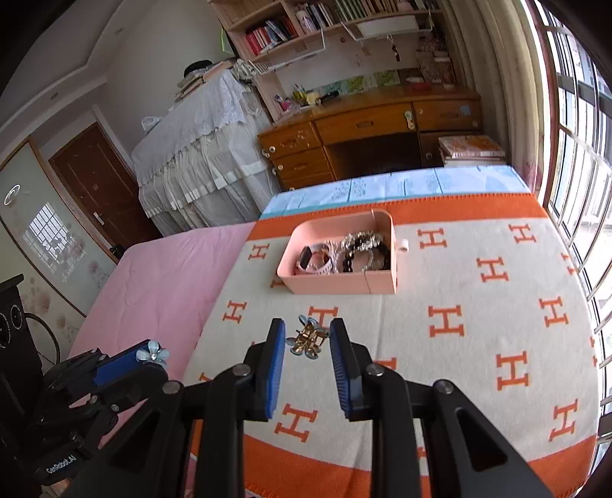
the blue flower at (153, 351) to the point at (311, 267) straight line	0.31 m
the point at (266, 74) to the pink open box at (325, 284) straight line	1.53 m
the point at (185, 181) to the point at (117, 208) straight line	1.89 m
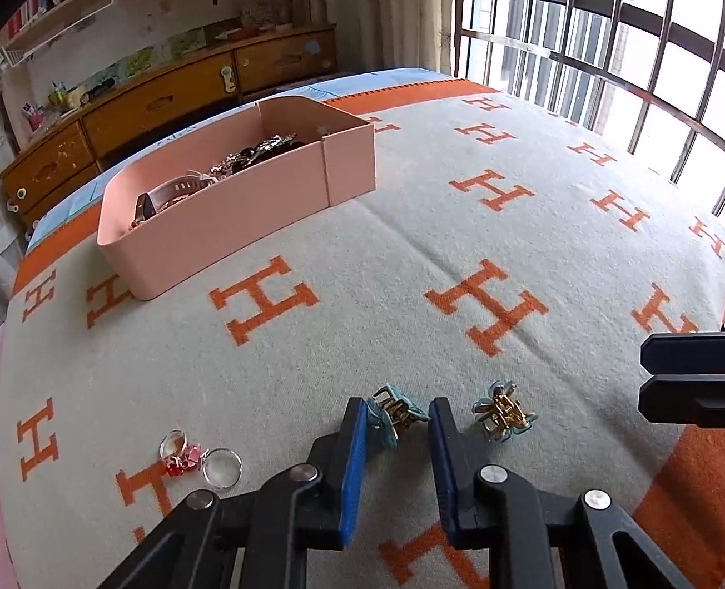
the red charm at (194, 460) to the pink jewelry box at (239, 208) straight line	0.13 m
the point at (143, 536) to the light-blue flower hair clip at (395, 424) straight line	0.12 m
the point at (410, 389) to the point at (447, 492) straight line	0.06 m
